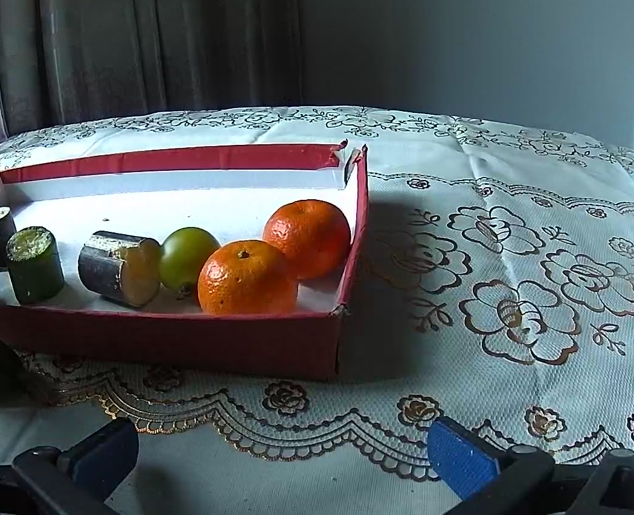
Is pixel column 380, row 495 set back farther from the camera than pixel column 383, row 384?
No.
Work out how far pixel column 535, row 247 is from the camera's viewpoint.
About 0.272 m from the camera.
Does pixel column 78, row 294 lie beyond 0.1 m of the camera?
Yes.
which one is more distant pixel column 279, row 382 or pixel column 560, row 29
Pixel column 560, row 29 is the farther one.
